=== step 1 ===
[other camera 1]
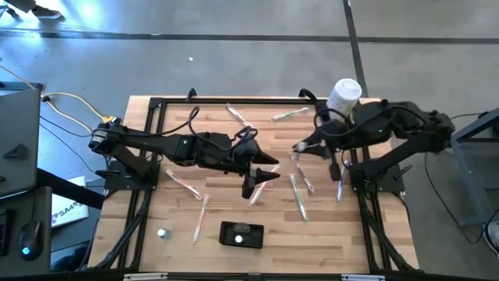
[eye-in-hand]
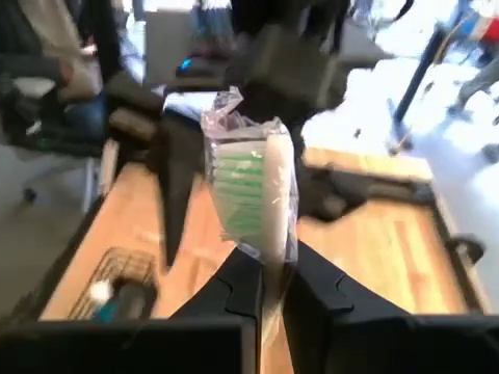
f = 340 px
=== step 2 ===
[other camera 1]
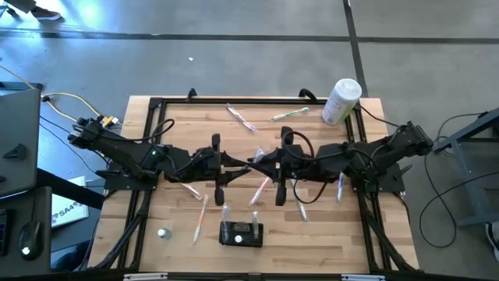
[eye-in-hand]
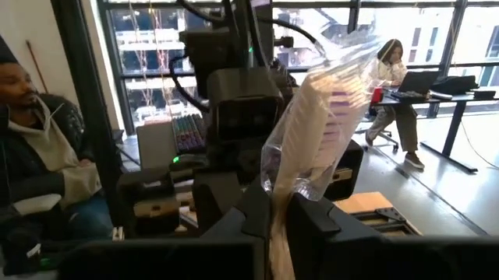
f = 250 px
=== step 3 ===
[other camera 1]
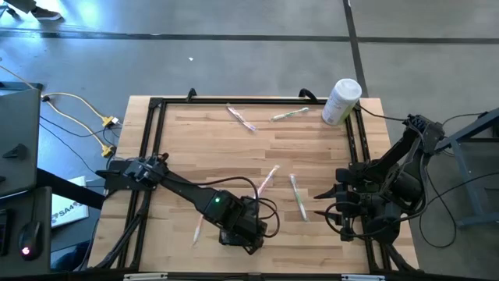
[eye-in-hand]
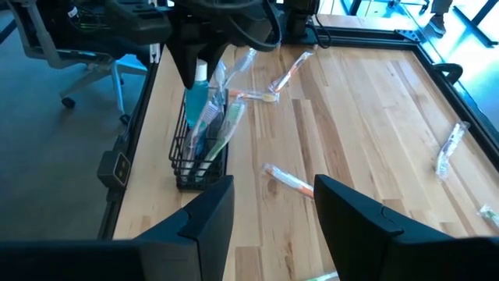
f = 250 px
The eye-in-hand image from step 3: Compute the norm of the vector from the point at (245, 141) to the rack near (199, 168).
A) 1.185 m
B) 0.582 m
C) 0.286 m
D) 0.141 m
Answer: D
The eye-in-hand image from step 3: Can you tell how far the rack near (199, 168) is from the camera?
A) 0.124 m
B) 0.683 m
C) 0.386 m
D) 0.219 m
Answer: C
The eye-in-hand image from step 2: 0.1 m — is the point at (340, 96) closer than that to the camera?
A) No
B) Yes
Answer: B
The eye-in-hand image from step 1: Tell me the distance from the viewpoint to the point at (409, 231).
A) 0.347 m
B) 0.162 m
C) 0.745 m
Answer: C
